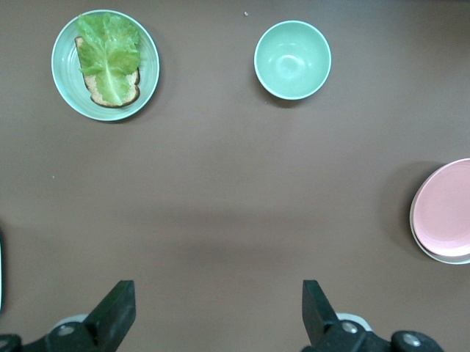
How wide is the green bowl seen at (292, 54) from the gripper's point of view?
136 millimeters
